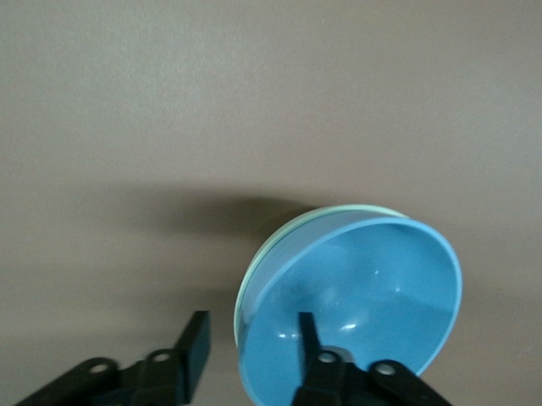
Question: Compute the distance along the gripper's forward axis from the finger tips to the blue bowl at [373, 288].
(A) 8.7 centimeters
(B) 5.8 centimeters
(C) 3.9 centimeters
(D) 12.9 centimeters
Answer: (B)

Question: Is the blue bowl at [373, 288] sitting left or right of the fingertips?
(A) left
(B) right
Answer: (B)

